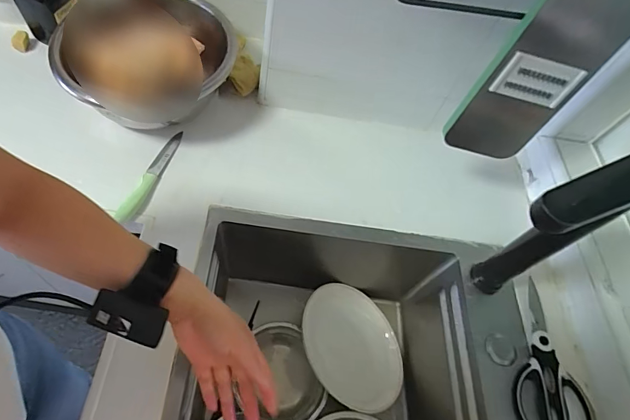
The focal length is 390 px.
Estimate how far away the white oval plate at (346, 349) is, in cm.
65.8
